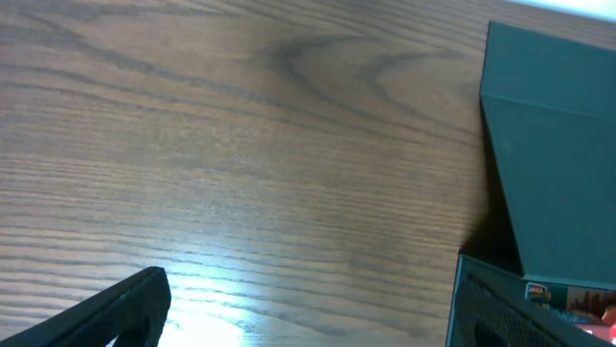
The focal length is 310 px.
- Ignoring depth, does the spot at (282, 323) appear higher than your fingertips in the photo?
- No.
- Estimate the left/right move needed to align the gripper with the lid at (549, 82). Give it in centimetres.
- Estimate: 25.6 cm to the right.
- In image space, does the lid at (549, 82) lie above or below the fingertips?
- In the image, the lid at (549, 82) is above the fingertips.
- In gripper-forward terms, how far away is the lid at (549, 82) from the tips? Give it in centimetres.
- Roughly 27.1 cm.
